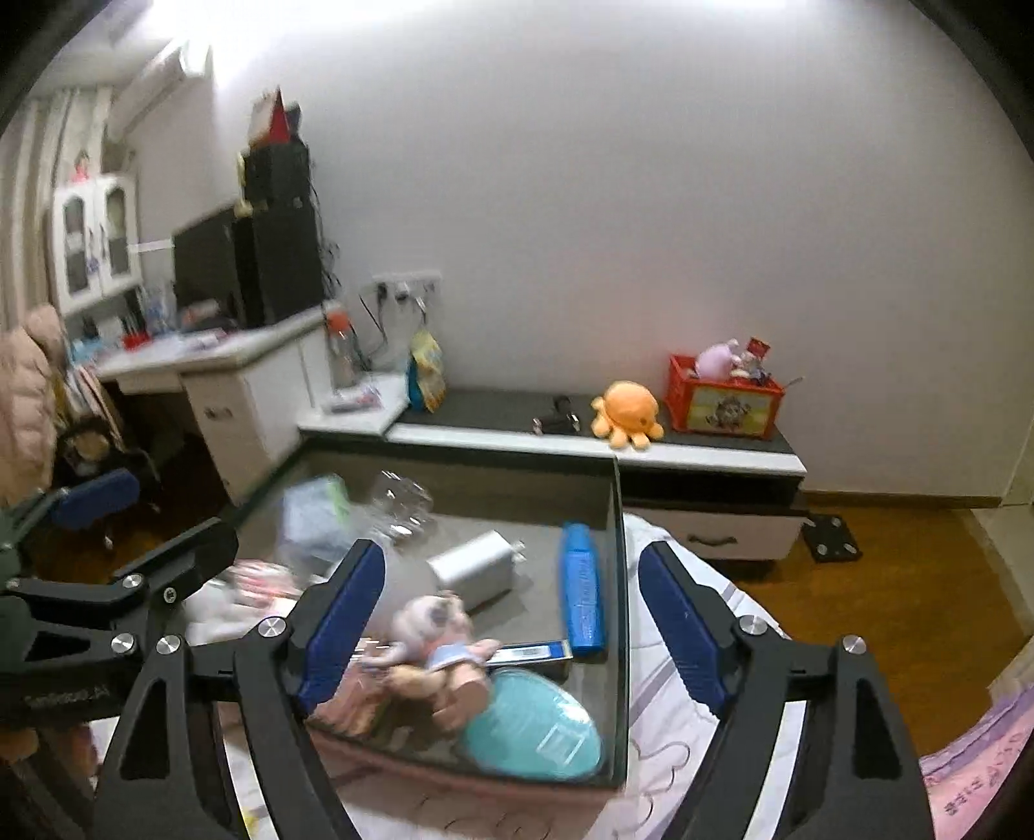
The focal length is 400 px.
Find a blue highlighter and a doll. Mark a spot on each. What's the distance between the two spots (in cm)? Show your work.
Blue highlighter: pixel (582, 588), depth ~ 23.7 cm
Doll: pixel (440, 640), depth ~ 16.8 cm
Difference in the image plane ~ 7.8 cm
Depth difference = 23.7 - 16.8 = 6.9 cm
Straight-line distance = sqrt(difference in the image plane**2 + depth difference**2) = sqrt(7.8**2 + 6.9**2) = 10.4 cm
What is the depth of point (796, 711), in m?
0.151
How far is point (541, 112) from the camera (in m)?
0.857
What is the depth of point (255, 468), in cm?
101.2
